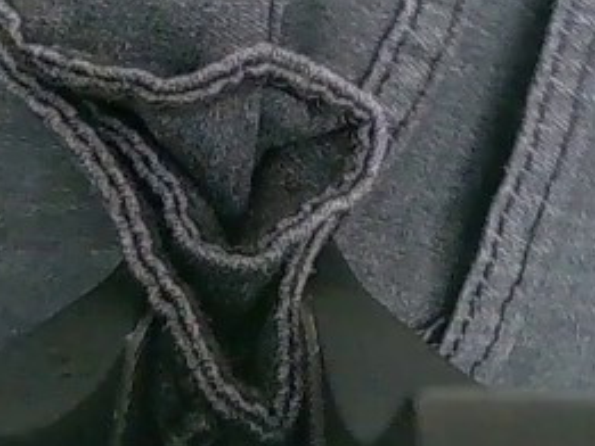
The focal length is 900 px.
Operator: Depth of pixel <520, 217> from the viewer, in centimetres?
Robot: 13.8cm.
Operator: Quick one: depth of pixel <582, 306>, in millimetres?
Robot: 142mm.
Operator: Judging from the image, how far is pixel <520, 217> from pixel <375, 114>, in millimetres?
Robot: 31mm.
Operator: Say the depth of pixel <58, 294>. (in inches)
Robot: 5.3in.
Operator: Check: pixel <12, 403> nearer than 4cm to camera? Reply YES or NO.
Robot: NO.
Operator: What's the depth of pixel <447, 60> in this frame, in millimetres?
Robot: 136mm.
